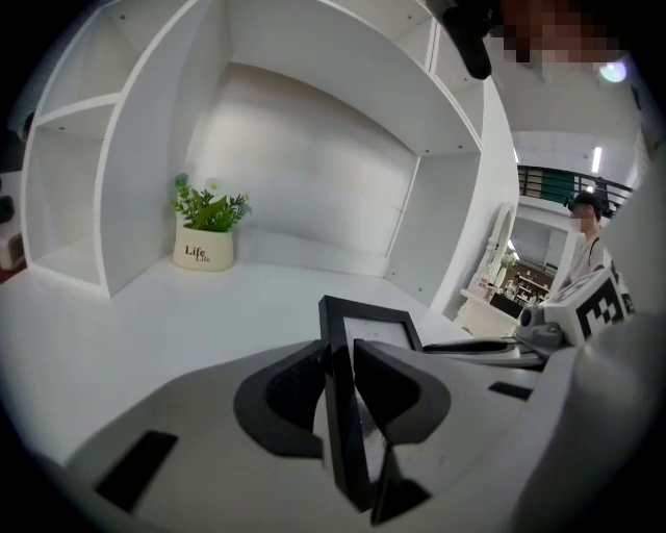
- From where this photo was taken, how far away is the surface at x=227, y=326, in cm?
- 16.3 centimeters.
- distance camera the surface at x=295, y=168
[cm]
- 39.7 centimeters.
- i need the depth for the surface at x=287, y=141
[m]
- 0.360 meters.
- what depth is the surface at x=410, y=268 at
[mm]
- 513 millimeters.
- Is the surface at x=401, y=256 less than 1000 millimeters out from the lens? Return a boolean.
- True
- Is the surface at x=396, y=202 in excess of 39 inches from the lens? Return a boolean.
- False
